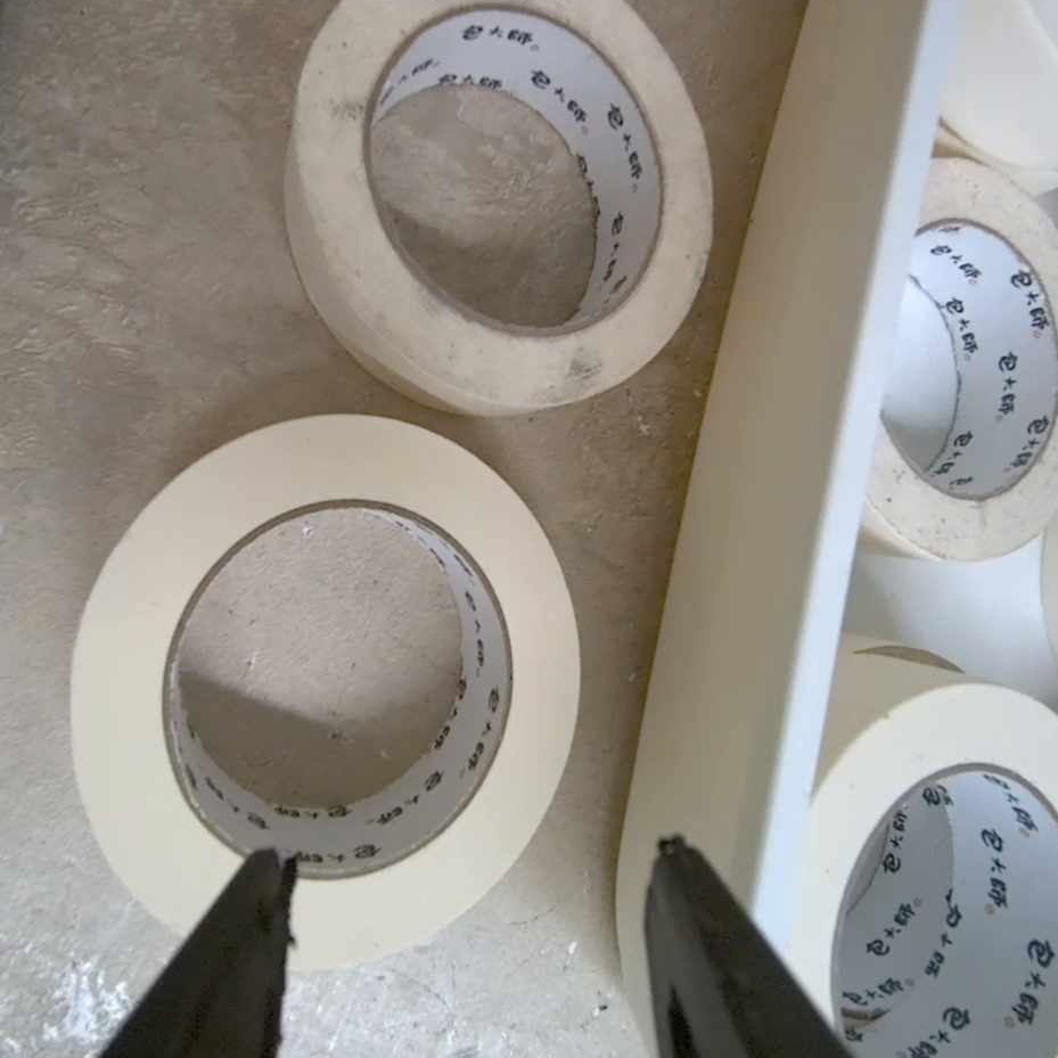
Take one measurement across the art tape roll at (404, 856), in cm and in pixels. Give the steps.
Real size: about 11.5 cm
Edges: (83, 617), (565, 757)
Size in the image = sqrt((565 - 83)^2 + (757 - 617)^2) = 502 px
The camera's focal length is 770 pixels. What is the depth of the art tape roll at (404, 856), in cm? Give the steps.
Depth = focal length * real size / size in the image = 770 * 11.5 / 502 = 17.6 cm
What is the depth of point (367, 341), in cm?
19.1
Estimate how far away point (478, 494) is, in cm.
18.8
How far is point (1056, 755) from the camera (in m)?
0.191
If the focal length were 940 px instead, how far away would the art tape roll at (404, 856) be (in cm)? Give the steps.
Depth = focal length * real size / size in the image = 940 * 11.5 / 502 = 21.5 cm
